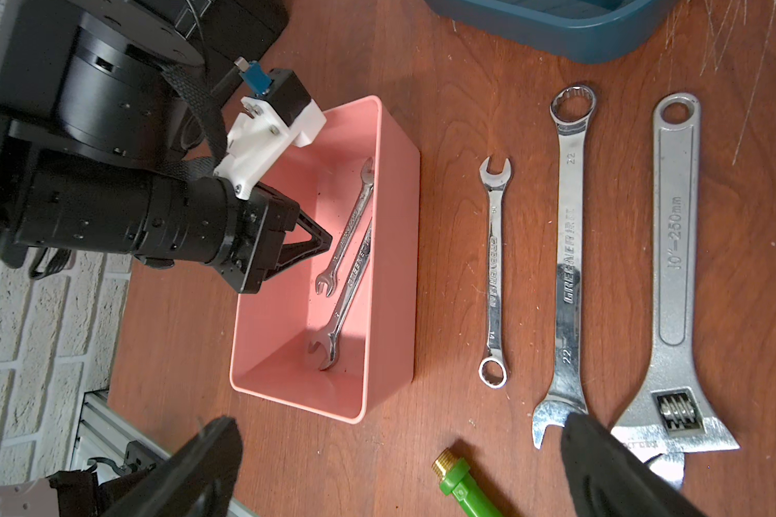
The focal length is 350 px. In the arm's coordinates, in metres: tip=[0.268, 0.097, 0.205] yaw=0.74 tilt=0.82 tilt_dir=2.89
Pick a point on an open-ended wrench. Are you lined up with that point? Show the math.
Open-ended wrench: at (563, 401)
Going straight down, the gripper lands at: (541, 361)
Error right in the image ≈ 0.014 m
Error up in the image ≈ -0.023 m
Image right, in the arm's axes = (cos(yaw), sin(yaw)) = (cos(0.74), sin(0.74)) = (0.738, 0.674)
Image up, in the arm's axes = (-sin(yaw), cos(yaw)) = (-0.674, 0.738)
Move = error right × image right + error up × image up = 0.014 × (0.738, 0.674) + (-0.023) × (-0.674, 0.738) = (0.026, -0.008) m
Target = tip + move = (0.268, 0.097) + (0.026, -0.008) = (0.294, 0.089) m
Distance to move = √(0.026² + (-0.008)²) = 0.027 m
Lined up (within 0.02 m)? 0.027 ≥ 0.02, so no
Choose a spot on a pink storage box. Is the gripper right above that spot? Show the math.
Pink storage box: at (318, 172)
Going straight down, the gripper lands at: (541, 361)
Error right in the image ≈ -0.235 m
Error up in the image ≈ 0.183 m
Image right, in the arm's axes = (cos(yaw), sin(yaw)) = (cos(0.74), sin(0.74)) = (0.738, 0.674)
Image up, in the arm's axes = (-sin(yaw), cos(yaw)) = (-0.674, 0.738)
Move = error right × image right + error up × image up = -0.235 × (0.738, 0.674) + 0.183 × (-0.674, 0.738) = (-0.297, -0.023) m
Target = tip + move = (0.268, 0.097) + (-0.297, -0.023) = (-0.029, 0.074) m
Distance to move = √((-0.297)² + (-0.023)²) = 0.298 m
Lined up (within 0.02 m)? 0.298 ≥ 0.02, so no
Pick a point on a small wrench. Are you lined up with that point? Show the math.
Small wrench: at (494, 181)
Going straight down, the gripper lands at: (541, 361)
Error right in the image ≈ -0.029 m
Error up in the image ≈ 0.137 m
Image right, in the arm's axes = (cos(yaw), sin(yaw)) = (cos(0.74), sin(0.74)) = (0.738, 0.674)
Image up, in the arm's axes = (-sin(yaw), cos(yaw)) = (-0.674, 0.738)
Move = error right × image right + error up × image up = -0.029 × (0.738, 0.674) + 0.137 × (-0.674, 0.738) = (-0.114, 0.082) m
Target = tip + move = (0.268, 0.097) + (-0.114, 0.082) = (0.154, 0.179) m
Distance to move = √((-0.114)² + 0.082²) = 0.140 m
Lined up (within 0.02 m)? 0.140 ≥ 0.02, so no
